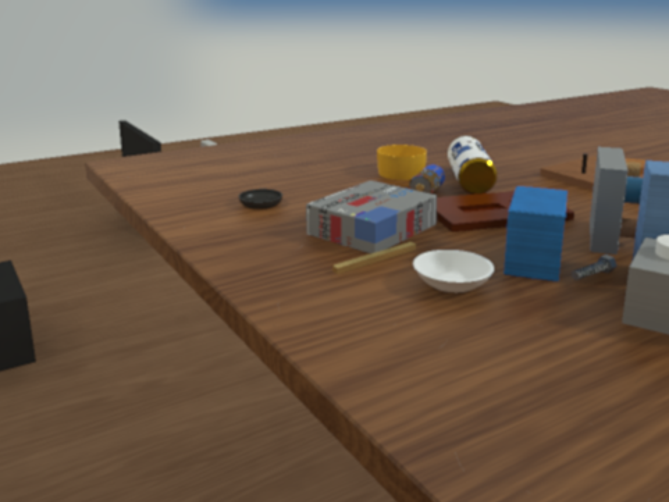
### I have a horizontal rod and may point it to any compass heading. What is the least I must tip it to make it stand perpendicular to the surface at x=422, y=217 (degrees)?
About 0°

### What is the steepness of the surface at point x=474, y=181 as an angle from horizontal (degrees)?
About 90°

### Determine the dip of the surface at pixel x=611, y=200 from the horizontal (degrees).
About 90°

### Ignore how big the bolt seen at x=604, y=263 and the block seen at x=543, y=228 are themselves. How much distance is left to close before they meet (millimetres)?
About 11 mm

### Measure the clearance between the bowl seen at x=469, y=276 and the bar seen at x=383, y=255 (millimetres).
About 50 mm

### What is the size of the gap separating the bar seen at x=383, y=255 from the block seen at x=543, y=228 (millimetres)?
About 98 mm

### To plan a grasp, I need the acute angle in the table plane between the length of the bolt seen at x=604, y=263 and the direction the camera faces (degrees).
About 56°

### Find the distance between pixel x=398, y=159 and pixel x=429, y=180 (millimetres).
About 99 mm

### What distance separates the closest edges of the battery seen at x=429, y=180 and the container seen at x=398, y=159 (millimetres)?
About 32 mm

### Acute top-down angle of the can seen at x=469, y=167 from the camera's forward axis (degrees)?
About 3°

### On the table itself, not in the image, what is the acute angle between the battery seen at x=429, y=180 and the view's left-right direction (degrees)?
About 65°

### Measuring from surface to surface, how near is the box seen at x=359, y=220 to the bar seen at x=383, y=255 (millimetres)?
About 6 mm

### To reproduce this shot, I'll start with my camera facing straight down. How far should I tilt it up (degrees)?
About 68°

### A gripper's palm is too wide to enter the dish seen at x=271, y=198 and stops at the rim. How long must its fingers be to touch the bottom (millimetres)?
About 9 mm

